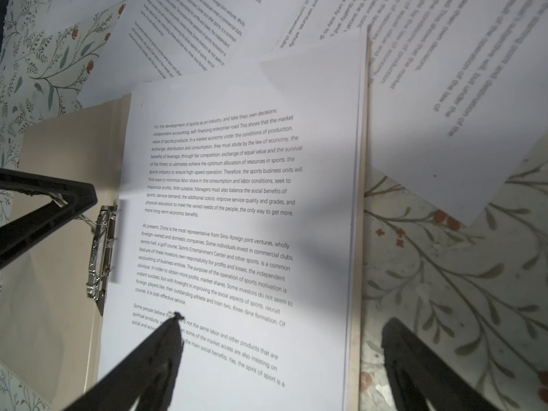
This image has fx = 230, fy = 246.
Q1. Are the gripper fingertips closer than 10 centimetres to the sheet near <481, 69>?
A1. no

